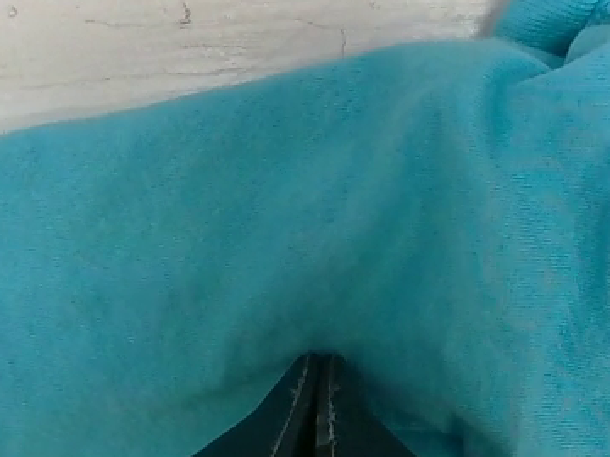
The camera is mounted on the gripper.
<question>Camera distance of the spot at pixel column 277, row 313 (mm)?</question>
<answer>137 mm.</answer>
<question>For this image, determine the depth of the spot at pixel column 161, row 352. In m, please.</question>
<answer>0.141 m.</answer>
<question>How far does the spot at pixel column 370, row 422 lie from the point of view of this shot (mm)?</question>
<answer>102 mm.</answer>
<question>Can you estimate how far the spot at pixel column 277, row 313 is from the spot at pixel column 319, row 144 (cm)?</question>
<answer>3.5 cm.</answer>
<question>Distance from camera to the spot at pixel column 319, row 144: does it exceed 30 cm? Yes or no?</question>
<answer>No.</answer>
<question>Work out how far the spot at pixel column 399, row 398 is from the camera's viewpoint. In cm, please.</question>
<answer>13.2 cm.</answer>
